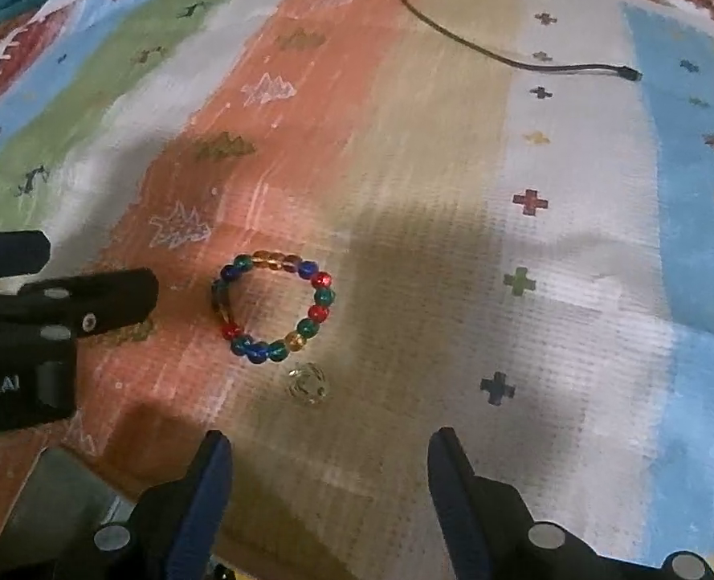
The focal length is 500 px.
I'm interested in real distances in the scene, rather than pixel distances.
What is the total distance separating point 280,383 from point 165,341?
6.5 cm

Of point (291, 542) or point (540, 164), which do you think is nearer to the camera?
point (291, 542)

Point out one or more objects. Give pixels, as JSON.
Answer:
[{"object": "small clear round charm", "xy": [309, 383]}, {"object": "metal tin", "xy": [83, 508]}]

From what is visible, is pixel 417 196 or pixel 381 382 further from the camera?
pixel 417 196

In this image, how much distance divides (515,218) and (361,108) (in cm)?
12.9

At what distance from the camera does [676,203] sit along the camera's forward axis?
0.262m

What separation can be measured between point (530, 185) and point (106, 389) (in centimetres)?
25.7

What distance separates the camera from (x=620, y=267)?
0.787 feet

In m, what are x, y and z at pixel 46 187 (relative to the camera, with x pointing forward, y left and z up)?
(0.299, 0.220, 0.078)

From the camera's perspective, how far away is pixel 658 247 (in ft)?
0.808

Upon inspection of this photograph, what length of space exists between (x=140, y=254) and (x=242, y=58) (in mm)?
192

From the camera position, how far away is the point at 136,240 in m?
0.269

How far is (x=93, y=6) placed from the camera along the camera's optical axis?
45.0 cm

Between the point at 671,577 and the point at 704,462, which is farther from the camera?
the point at 704,462

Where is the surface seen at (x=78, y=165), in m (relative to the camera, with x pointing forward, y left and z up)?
(0.306, 0.197, 0.093)

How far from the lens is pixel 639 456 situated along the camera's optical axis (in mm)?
190

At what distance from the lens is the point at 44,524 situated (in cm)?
14.1

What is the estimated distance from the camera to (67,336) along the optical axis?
9.1cm
